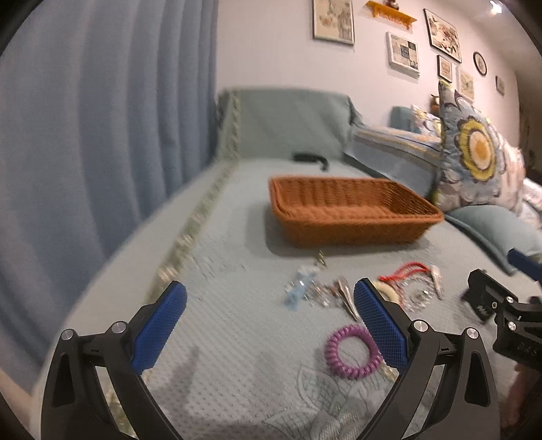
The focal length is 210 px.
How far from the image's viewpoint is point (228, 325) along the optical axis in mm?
183

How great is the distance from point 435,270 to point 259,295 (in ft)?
0.822

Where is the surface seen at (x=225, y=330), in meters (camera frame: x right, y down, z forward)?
(-0.043, 0.104, 0.178)

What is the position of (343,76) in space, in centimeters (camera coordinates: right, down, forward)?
(49.2, -97.2, 113.9)

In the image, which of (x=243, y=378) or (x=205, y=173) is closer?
(x=243, y=378)

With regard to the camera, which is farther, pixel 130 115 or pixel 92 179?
pixel 130 115

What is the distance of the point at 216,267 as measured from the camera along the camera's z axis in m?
0.265

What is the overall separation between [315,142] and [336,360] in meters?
1.160

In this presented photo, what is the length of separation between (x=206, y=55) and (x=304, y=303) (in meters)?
1.276

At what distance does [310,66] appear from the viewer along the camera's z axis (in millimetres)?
1113

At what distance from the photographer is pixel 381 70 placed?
1.103 metres

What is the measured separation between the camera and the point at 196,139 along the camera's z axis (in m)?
0.825

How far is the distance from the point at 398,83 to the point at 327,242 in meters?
1.611

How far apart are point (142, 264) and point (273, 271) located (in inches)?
7.68

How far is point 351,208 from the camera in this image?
0.414 metres

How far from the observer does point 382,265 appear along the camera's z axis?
10.24 inches

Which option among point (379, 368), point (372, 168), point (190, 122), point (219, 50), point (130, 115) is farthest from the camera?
point (219, 50)

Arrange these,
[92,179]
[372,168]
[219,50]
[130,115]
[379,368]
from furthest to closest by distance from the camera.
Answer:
[219,50] → [372,168] → [130,115] → [92,179] → [379,368]

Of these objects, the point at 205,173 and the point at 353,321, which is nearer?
the point at 353,321

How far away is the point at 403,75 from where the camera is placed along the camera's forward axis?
109.9 cm

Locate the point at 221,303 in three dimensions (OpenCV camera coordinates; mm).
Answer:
(-52, 89, 209)

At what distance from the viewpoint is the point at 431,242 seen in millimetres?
313

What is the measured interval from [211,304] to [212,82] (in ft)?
4.317
